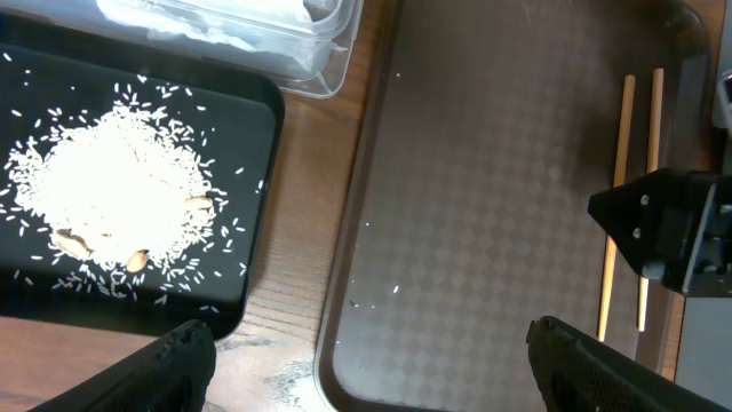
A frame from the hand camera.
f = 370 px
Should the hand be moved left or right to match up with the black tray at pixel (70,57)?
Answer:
Left
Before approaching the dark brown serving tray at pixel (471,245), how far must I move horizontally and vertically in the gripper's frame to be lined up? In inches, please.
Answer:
3.4 inches right, 3.8 inches down
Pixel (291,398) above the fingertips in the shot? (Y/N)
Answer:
N
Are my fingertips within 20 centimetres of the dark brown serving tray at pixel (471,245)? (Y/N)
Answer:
N
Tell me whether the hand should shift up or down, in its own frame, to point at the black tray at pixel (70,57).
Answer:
Up
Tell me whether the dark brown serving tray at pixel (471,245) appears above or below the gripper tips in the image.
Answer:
Above
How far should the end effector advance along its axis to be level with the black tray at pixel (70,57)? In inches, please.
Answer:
Roughly 8.6 inches
